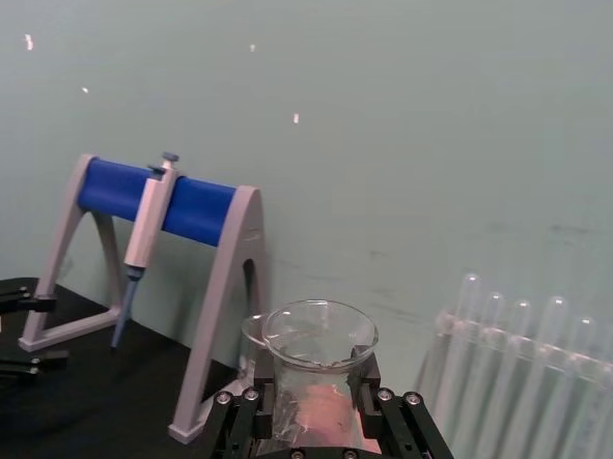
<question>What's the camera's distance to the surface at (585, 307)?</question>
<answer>37.9 cm</answer>
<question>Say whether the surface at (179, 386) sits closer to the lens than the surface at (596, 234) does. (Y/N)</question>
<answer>N</answer>
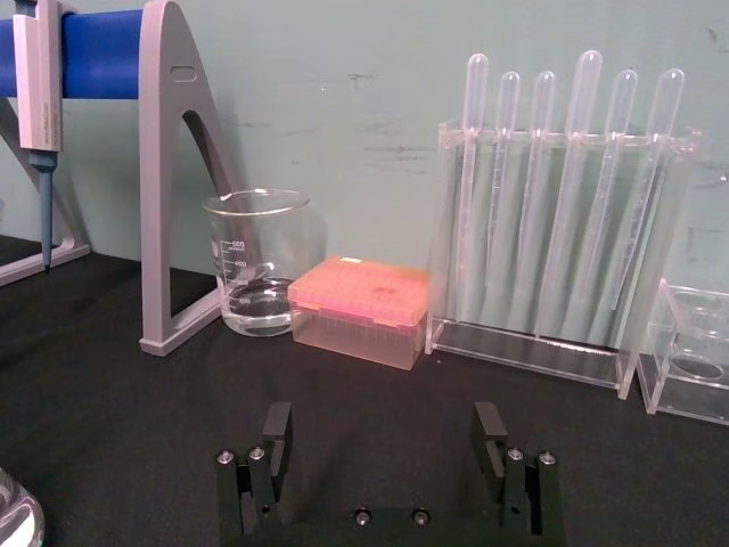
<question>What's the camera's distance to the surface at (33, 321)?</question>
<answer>43.4 cm</answer>
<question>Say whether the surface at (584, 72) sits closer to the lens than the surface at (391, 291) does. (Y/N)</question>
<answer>Y</answer>
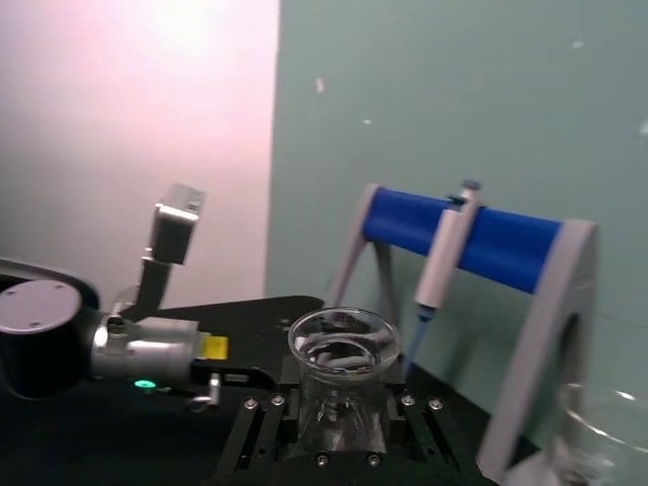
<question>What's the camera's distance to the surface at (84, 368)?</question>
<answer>31.6 cm</answer>
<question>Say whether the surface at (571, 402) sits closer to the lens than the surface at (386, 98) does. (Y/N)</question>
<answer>Y</answer>
